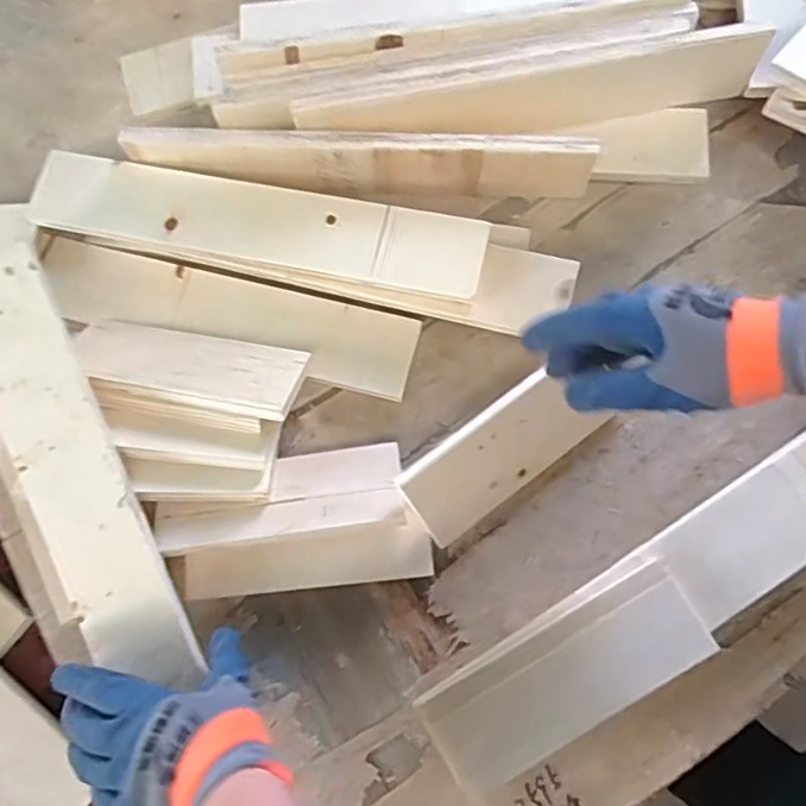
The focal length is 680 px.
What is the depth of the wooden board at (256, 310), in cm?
59.7
